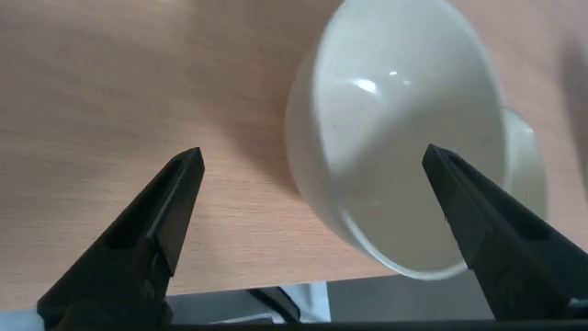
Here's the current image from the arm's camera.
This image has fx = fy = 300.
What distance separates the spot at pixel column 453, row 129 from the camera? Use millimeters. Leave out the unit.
192

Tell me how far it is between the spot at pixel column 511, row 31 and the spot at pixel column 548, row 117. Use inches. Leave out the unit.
5

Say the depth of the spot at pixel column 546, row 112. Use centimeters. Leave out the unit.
40

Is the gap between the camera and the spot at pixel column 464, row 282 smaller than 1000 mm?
yes

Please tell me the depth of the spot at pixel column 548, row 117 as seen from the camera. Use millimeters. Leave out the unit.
402

